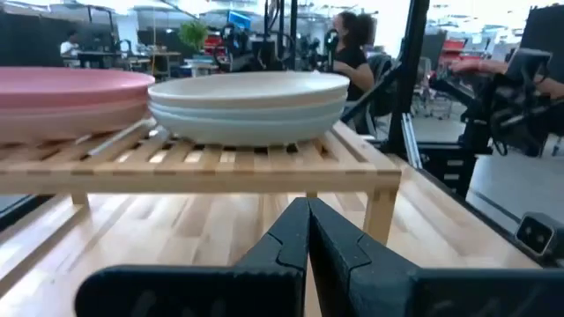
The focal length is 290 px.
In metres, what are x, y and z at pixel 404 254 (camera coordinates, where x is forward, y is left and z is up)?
(0.382, -0.163, -0.127)

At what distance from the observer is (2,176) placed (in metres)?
0.192

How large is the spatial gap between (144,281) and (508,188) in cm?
325.4

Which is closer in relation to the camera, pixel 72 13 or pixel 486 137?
pixel 486 137

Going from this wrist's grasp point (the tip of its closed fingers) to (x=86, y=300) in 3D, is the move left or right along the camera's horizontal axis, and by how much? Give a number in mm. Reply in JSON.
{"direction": "left", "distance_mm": 34}

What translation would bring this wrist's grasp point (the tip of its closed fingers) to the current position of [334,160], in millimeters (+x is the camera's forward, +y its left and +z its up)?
(126, -31, 19)

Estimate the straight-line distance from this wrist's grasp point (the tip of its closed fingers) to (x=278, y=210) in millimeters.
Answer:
381

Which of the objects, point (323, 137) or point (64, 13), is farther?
point (64, 13)

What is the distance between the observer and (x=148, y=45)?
15.936 feet

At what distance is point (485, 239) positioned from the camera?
421 mm

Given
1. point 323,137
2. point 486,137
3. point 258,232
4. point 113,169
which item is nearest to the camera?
point 113,169

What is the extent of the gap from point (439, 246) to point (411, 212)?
9.5 centimetres

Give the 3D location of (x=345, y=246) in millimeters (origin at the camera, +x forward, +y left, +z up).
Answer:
(67, -15, -20)

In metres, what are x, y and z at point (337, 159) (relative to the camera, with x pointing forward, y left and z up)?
(0.232, -0.044, 0.001)

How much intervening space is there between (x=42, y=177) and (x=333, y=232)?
0.215 metres

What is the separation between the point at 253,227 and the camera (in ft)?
1.414

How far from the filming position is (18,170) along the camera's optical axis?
192 millimetres

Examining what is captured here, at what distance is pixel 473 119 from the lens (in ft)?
2.542

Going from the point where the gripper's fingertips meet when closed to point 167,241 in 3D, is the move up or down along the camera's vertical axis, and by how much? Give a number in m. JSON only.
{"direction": "down", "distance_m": 0.092}

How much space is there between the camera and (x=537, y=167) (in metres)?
3.080

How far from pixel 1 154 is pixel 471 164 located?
3.103 ft

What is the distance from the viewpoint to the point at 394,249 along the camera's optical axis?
0.394m

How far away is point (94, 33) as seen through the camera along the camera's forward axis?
4.650 metres

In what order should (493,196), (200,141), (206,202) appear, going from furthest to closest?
(493,196) → (206,202) → (200,141)

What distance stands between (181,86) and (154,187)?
16.4 cm

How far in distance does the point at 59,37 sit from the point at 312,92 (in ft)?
19.542

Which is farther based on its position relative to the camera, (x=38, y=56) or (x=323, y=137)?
(x=38, y=56)
